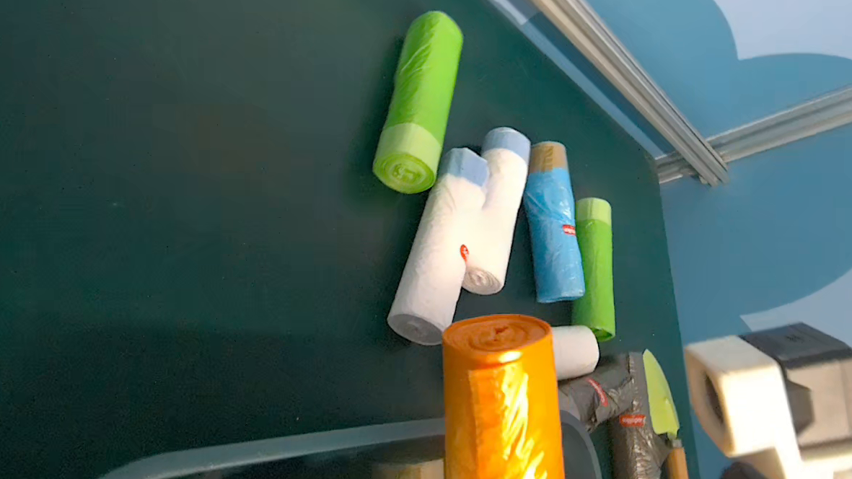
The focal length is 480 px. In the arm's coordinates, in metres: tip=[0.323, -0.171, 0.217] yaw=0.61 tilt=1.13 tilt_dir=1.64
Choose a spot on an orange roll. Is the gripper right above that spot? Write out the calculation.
Orange roll: pixel (506, 478)
Where the gripper would land: (142, 448)
Gap right in the image ~ 0.048 m
Gap up in the image ~ -0.005 m
Image right, in the arm's axes = (cos(yaw), sin(yaw)) = (cos(0.61), sin(0.61)) = (0.820, 0.573)
Image up, in the arm's axes = (-sin(yaw), cos(yaw)) = (-0.573, 0.820)
Move = gap right * image right + gap up * image up = 0.048 * (0.820, 0.573) + (-0.005) * (-0.573, 0.820) = (0.042, 0.023) m
New position = tip + move = (0.323, -0.171) + (0.042, 0.023) = (0.365, -0.148) m
Distance to move = sqrt(0.042**2 + 0.023**2) = 0.048 m
Lined up (within 0.02 m)? 0.048 >= 0.02, so no
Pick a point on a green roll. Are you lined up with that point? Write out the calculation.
Green roll: pixel (425, 78)
Where the gripper would land: (142, 448)
Gap right in the image ~ 0.115 m
Gap up in the image ~ 0.227 m
Image right, in the arm's axes = (cos(yaw), sin(yaw)) = (cos(0.61), sin(0.61)) = (0.820, 0.573)
Image up, in the arm's axes = (-sin(yaw), cos(yaw)) = (-0.573, 0.820)
Move = gap right * image right + gap up * image up = 0.115 * (0.820, 0.573) + 0.227 * (-0.573, 0.820) = (-0.036, 0.252) m
New position = tip + move = (0.323, -0.171) + (-0.036, 0.252) = (0.287, 0.081) m
Distance to move = sqrt((-0.036)**2 + 0.252**2) = 0.255 m
Lined up (within 0.02 m)? 0.255 >= 0.02, so no
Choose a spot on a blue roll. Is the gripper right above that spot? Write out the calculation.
Blue roll: pixel (550, 205)
Where the gripper would land: (142, 448)
Gap right in the image ~ 0.279 m
Gap up in the image ~ 0.184 m
Image right, in the arm's axes = (cos(yaw), sin(yaw)) = (cos(0.61), sin(0.61)) = (0.820, 0.573)
Image up, in the arm's axes = (-sin(yaw), cos(yaw)) = (-0.573, 0.820)
Move = gap right * image right + gap up * image up = 0.279 * (0.820, 0.573) + 0.184 * (-0.573, 0.820) = (0.123, 0.311) m
New position = tip + move = (0.323, -0.171) + (0.123, 0.311) = (0.446, 0.140) m
Distance to move = sqrt(0.123**2 + 0.311**2) = 0.334 m
Lined up (within 0.02 m)? 0.334 >= 0.02, so no
